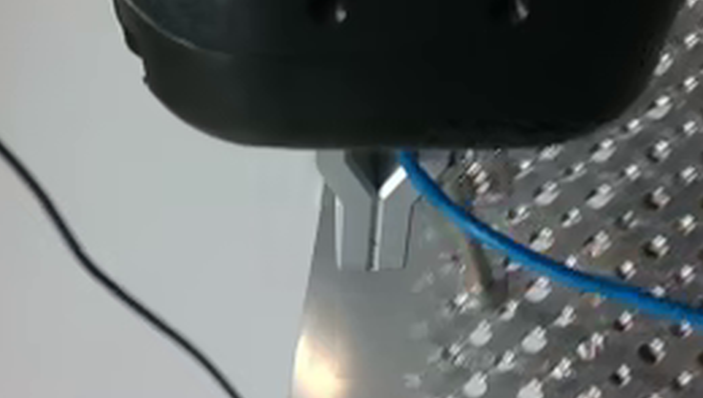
> I'd like the distance from the camera to pixel (509, 263). Measure in inches.
12.9 inches
> What distance separates pixel (469, 334) from pixel (596, 326)? Measure in inches.
1.8 inches
> Camera-to-pixel (596, 326) range? Measure in inches.
12.2 inches
> How far does the camera sit from pixel (698, 169)? Measure in inches.
12.7 inches
